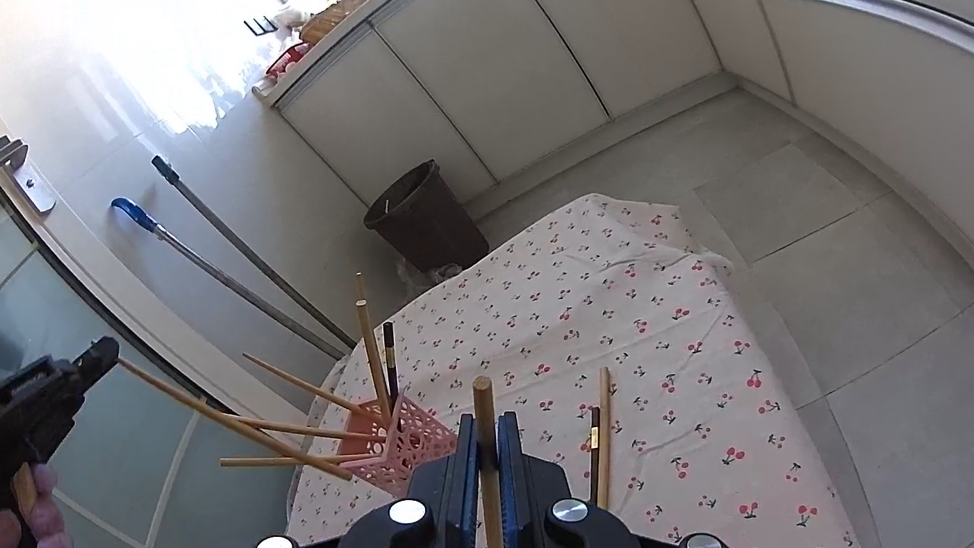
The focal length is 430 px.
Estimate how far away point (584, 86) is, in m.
1.074
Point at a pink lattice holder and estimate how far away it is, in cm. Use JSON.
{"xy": [417, 439], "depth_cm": 39.2}
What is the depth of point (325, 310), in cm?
101.4
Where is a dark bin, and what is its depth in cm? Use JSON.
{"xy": [420, 217], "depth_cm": 107.7}
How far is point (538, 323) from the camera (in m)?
0.483
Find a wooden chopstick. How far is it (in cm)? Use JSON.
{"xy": [347, 405], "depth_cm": 41.2}
